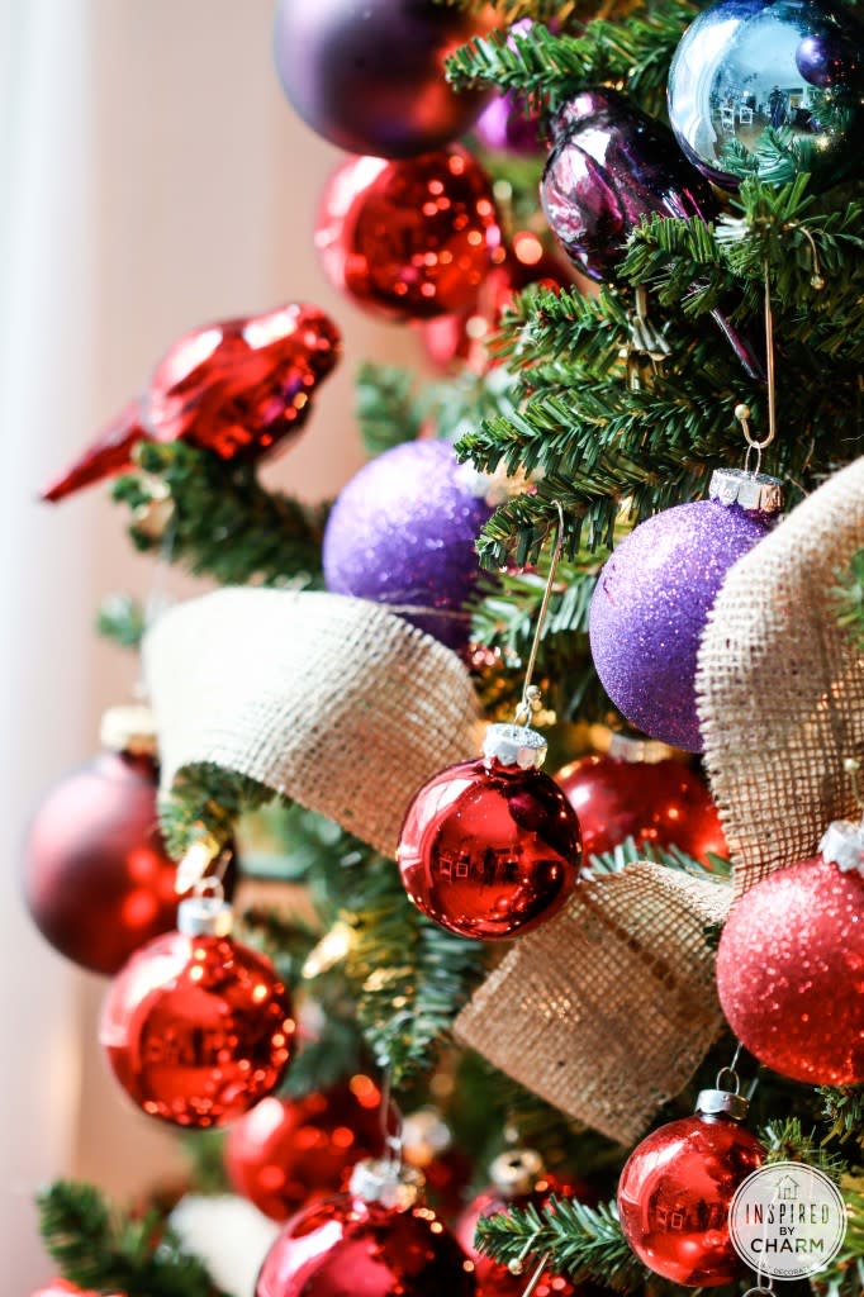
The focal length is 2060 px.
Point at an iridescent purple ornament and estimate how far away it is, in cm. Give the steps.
Location: (667, 609)
Endpoints: (628, 718), (716, 475)
Apparent size = √((716 - 628)² + (718 - 475)²) = 258 px
Real size ≈ 7.2 cm
Depth = focal length · real size / apparent size = 2060 · 7.2 / 258 = 57.5 cm
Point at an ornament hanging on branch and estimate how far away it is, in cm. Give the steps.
Location: (493, 828)
Endpoints: (470, 934), (559, 506)
Apparent size = √((559 - 470)² + (934 - 506)²) = 437 px
Real size ≈ 12.6 cm
Depth = focal length · real size / apparent size = 2060 · 12.6 / 437 = 59.4 cm
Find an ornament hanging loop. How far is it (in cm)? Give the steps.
Location: (535, 646)
Endpoints: (522, 723), (558, 500)
Apparent size = √((558 - 522)² + (723 - 500)²) = 226 px
Real size ≈ 6.7 cm
Depth = focal length · real size / apparent size = 2060 · 6.7 / 226 = 61.1 cm
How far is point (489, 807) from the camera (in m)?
0.589
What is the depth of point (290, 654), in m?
0.661
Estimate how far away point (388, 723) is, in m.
0.652
